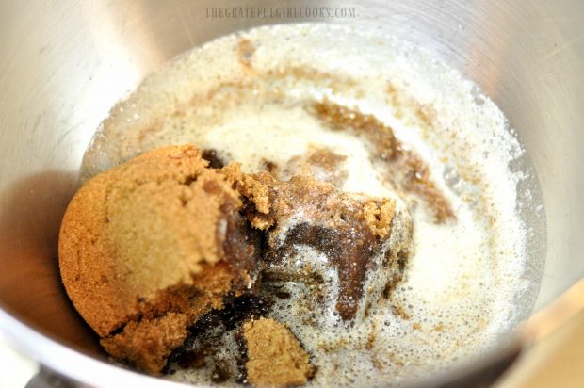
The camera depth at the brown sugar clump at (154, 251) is 27 centimetres.
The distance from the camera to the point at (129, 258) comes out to 27 centimetres.
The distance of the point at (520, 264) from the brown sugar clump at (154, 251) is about 13 centimetres.
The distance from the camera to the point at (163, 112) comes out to 35 centimetres.
